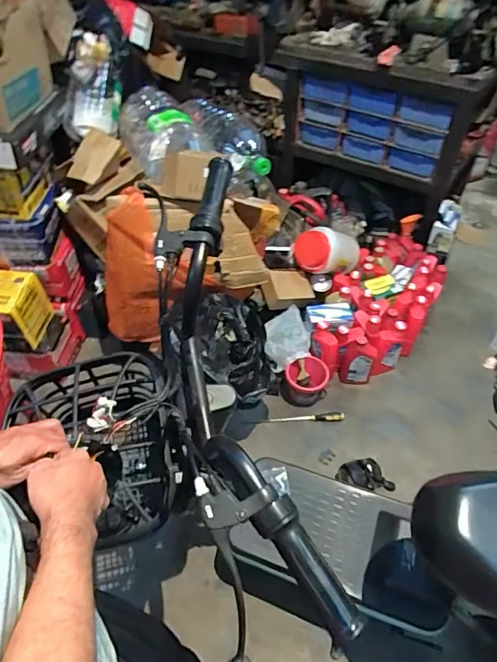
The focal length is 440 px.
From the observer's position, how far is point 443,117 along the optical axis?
1599mm

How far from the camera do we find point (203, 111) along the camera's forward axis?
1.74 m

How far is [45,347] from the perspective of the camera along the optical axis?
5.345 ft

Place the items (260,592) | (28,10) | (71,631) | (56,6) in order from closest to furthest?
(71,631)
(260,592)
(28,10)
(56,6)

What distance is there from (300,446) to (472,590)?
0.86 m

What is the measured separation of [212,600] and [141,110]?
1606mm

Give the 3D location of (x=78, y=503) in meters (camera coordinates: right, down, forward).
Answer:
(-0.177, 0.180, 0.459)

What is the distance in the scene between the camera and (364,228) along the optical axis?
2.17m

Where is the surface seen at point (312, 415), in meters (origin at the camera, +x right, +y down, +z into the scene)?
(0.237, 0.312, 1.613)

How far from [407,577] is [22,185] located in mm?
1511

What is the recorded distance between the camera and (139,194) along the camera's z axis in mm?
1253

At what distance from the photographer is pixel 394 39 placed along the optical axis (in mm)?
1537

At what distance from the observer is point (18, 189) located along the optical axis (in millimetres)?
1375

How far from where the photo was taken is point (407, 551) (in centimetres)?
100.4

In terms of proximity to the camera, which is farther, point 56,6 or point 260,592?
point 56,6

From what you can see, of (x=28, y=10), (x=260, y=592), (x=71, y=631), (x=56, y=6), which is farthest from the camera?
(x=56, y=6)

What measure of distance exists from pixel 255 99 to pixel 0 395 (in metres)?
1.66

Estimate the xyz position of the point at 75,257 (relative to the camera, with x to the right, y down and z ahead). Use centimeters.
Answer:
(-68.1, -28.9, 172.4)

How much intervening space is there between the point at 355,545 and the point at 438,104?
4.882 ft

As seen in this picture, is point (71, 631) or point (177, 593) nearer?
point (71, 631)

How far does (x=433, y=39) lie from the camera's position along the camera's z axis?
146.1cm

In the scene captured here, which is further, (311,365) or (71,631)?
(311,365)

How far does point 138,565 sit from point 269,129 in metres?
1.85
